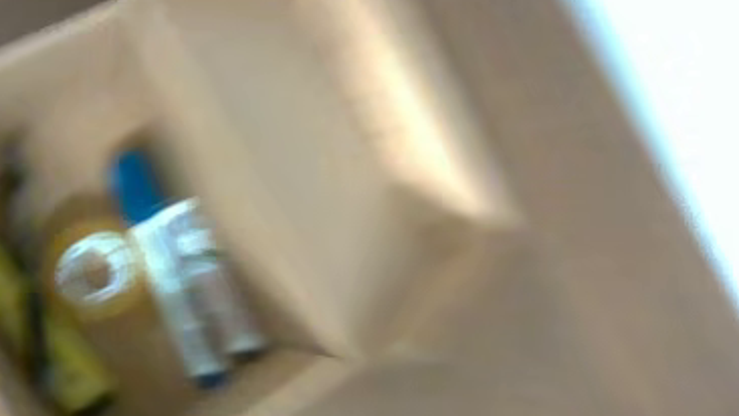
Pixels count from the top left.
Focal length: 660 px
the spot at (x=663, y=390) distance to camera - 0.52 m
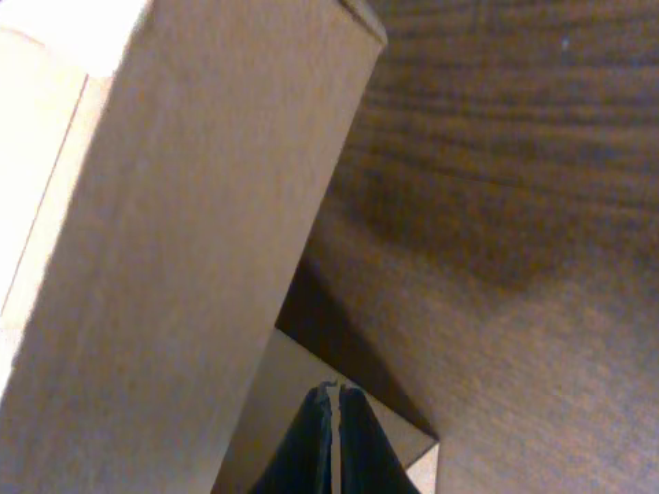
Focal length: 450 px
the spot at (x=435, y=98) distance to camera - 0.11 m
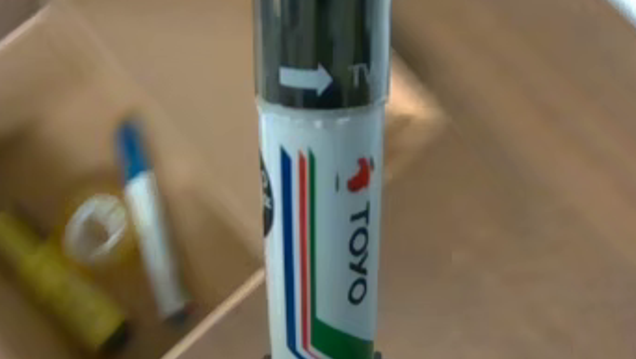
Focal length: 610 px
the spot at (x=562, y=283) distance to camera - 0.44 m
